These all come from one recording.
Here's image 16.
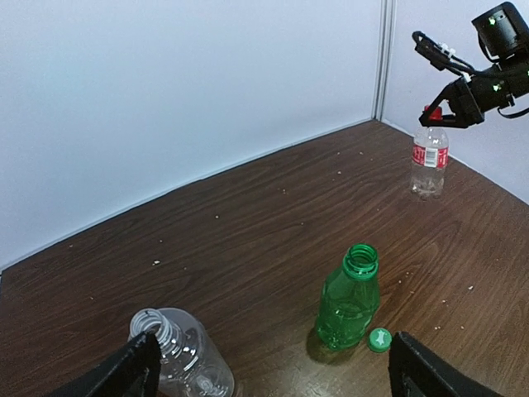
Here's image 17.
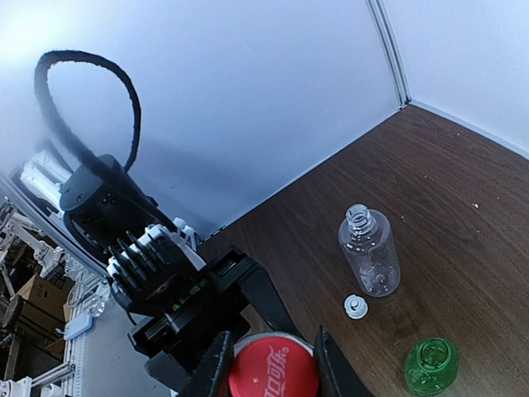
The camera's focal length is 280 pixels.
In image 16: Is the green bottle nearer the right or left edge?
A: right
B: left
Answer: A
